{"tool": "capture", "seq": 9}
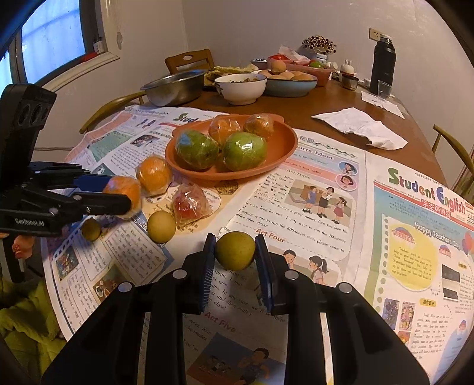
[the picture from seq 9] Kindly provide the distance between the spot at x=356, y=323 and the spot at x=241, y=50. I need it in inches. About 54.9 in.
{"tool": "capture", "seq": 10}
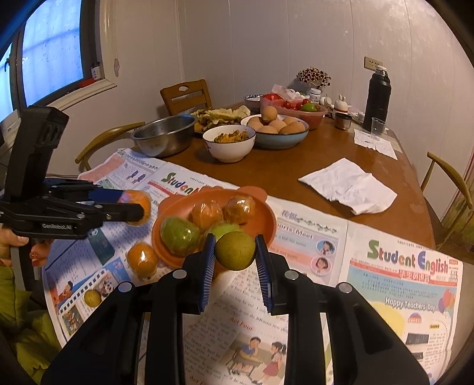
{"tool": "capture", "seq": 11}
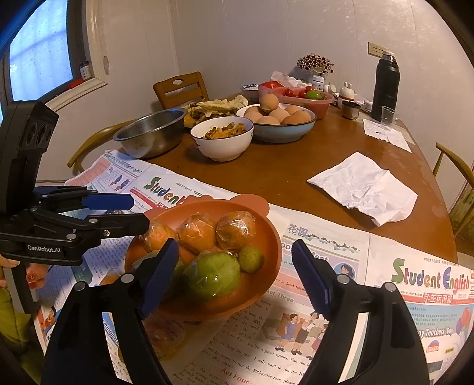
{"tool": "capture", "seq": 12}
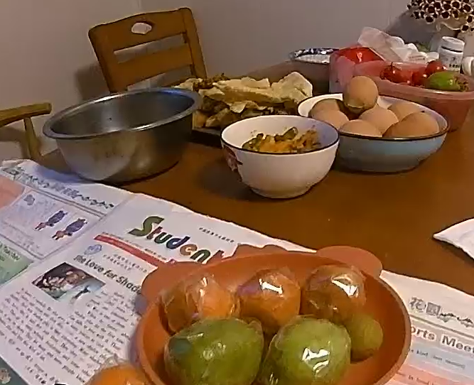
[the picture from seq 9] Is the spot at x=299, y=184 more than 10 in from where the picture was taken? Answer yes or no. No
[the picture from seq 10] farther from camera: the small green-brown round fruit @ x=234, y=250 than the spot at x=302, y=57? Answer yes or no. No
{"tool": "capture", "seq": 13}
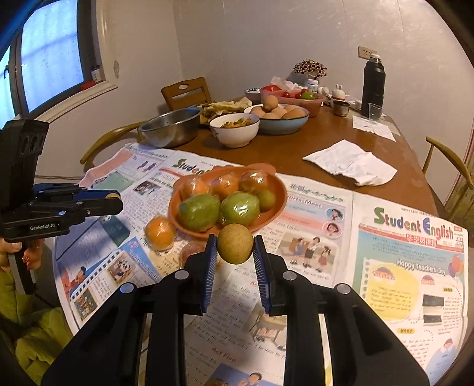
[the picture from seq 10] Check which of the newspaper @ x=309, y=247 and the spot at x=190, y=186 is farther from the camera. The spot at x=190, y=186 lies farther out.
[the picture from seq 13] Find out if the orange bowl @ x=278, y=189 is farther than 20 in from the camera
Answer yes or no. No
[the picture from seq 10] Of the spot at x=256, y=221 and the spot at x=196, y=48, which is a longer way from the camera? The spot at x=196, y=48, I'd say.
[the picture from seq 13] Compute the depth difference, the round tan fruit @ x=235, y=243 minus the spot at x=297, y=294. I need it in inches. by 1.8 in
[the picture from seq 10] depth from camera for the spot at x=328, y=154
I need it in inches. About 16.0 in from the camera.
